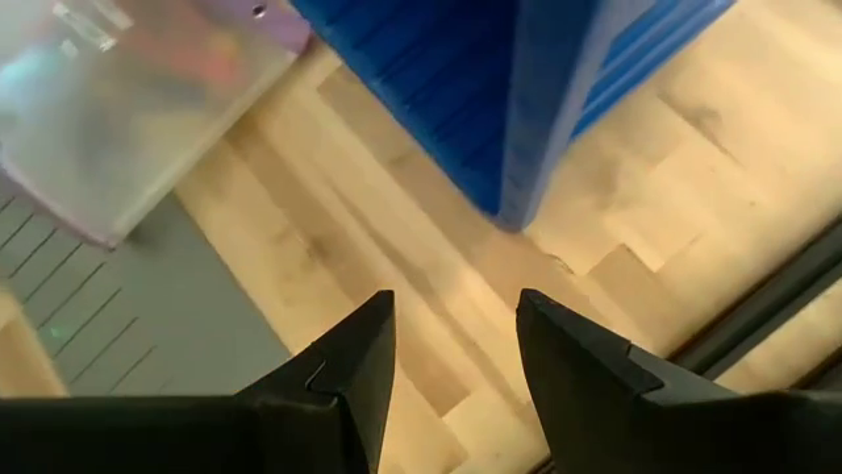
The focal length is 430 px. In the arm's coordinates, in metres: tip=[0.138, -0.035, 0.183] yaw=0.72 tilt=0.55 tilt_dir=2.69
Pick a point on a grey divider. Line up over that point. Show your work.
Grey divider: at (150, 324)
Where the gripper would land: (501, 304)
Error right in the picture ~ -0.289 m
Error up in the picture ~ -0.019 m
Picture right, in the arm's axes = (cos(yaw), sin(yaw)) = (cos(0.72), sin(0.72)) = (0.752, 0.659)
Picture up, in the arm's axes = (-sin(yaw), cos(yaw)) = (-0.659, 0.752)
Move = error right * picture right + error up * picture up = -0.289 * (0.752, 0.659) + (-0.019) * (-0.659, 0.752) = (-0.205, -0.205) m
Goal = tip + move = (0.138, -0.035) + (-0.205, -0.205) = (-0.067, -0.240) m
Distance to move = sqrt((-0.205)**2 + (-0.205)**2) = 0.290 m
Lined up already (within 0.02 m)? 0.290 >= 0.02, so no
